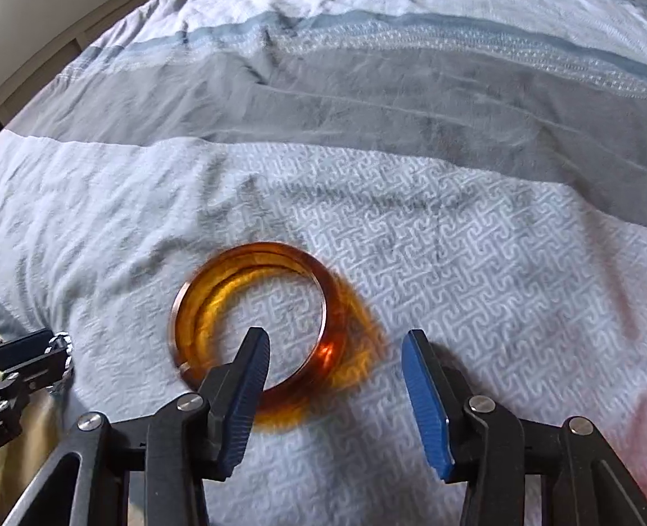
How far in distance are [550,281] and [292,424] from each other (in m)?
0.11

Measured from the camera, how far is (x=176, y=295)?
0.15m

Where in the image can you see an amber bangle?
[330,335]

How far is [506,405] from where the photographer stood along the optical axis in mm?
102

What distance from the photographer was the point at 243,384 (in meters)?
0.09

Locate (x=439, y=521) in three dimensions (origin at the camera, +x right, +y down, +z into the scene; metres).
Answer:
(0.037, 0.086, 0.087)

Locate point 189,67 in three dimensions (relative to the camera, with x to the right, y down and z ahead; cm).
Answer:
(-15.2, -21.6, 32.2)

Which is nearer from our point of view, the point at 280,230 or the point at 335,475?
the point at 335,475

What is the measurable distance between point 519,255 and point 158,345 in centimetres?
16.0

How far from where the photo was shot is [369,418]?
111 millimetres

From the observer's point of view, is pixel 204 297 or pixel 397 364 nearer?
pixel 397 364

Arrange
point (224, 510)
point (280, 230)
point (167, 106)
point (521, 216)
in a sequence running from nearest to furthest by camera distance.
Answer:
point (224, 510) < point (521, 216) < point (280, 230) < point (167, 106)

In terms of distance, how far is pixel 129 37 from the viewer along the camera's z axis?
52.4cm

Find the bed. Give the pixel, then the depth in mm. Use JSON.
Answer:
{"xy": [384, 90], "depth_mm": 208}

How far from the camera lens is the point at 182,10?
1.826 feet

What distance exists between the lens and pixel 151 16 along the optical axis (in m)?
0.59

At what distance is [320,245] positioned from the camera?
0.15 meters

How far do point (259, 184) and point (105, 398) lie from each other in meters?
0.14

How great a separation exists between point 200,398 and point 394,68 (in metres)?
0.24
